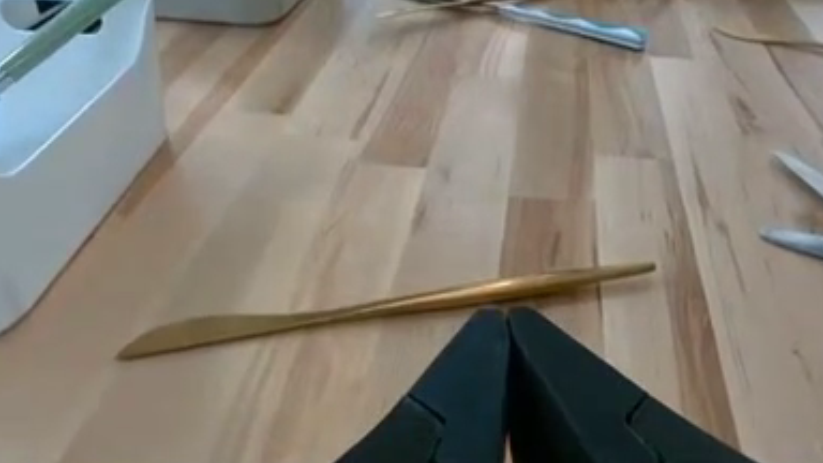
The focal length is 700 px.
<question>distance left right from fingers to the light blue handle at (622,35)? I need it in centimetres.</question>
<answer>right: 11.6</answer>
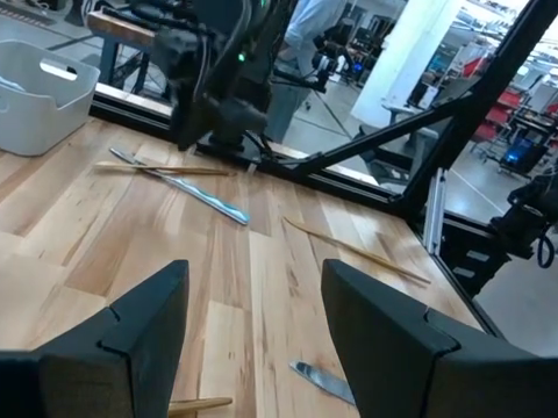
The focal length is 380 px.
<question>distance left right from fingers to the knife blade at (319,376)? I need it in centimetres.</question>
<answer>right: 6.9</answer>
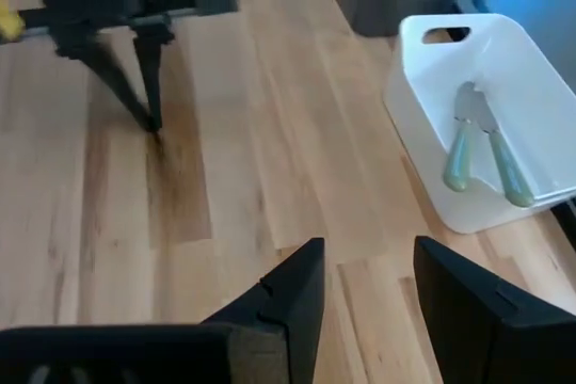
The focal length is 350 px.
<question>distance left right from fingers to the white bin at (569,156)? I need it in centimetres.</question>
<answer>right: 19.9</answer>
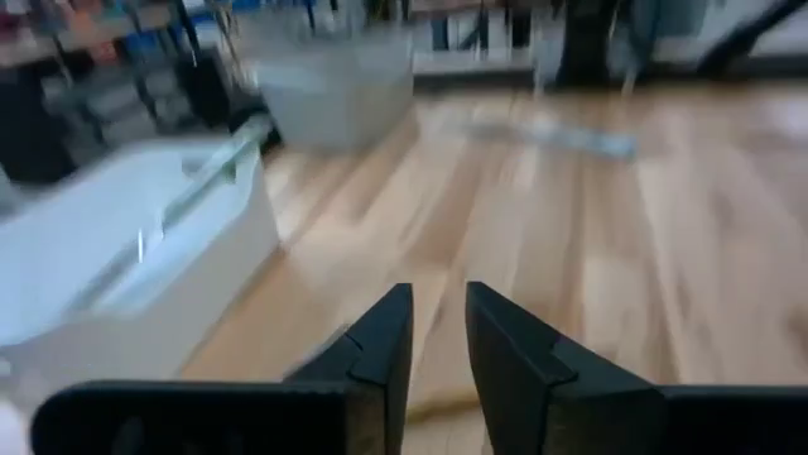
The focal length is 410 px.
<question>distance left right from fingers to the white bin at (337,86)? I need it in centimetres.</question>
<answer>left: 8.6</answer>
